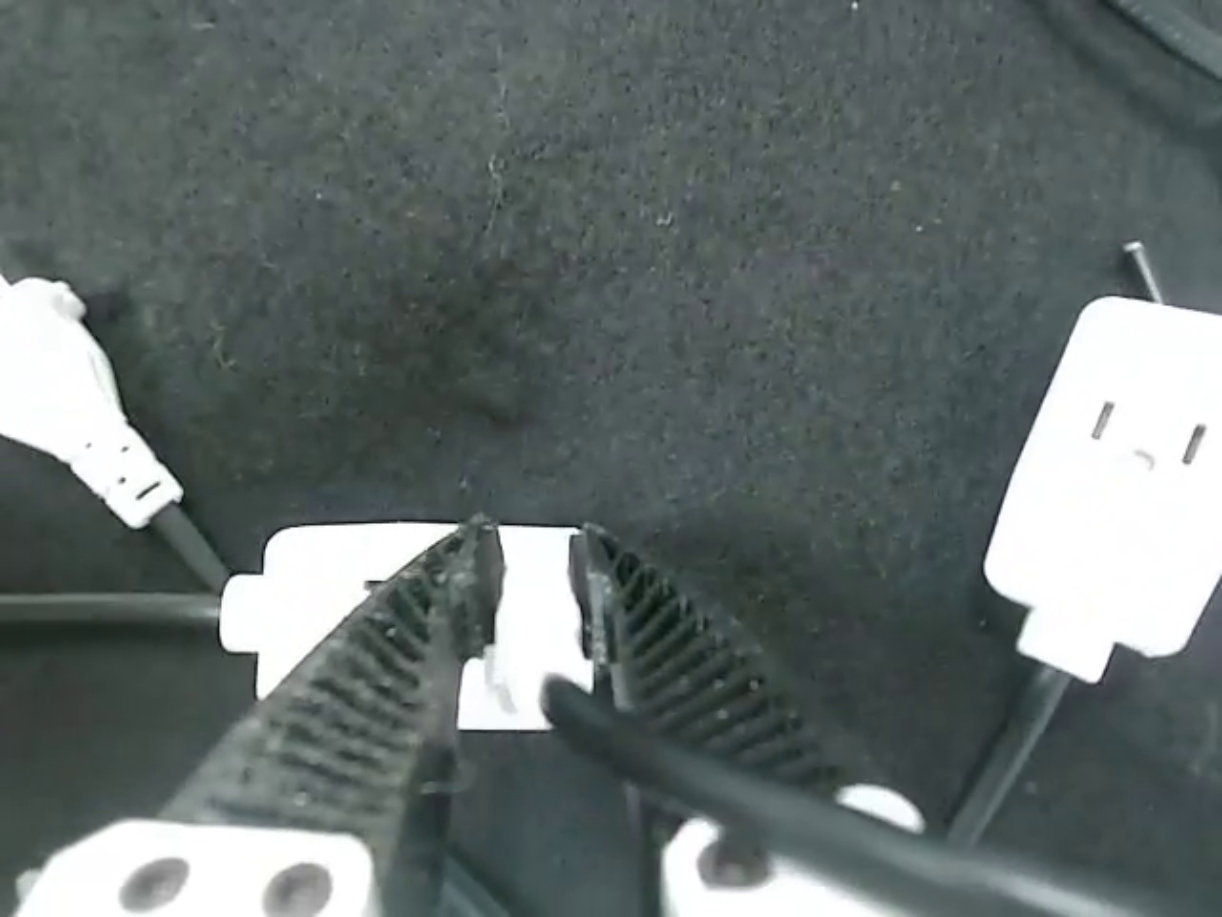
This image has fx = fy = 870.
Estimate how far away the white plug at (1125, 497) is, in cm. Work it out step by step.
True size ≈ 5.5 cm
Opposite edges: (1069, 671), (1186, 309)
Size in pixels = √((1186 − 1069)² + (671 − 309)²) = 380 px
Depth = focal length × true size / size in pixels = 870 × 5.5 / 380 = 12.6 cm
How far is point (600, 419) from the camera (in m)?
0.142
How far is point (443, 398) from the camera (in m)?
0.141
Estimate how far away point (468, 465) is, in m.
0.141
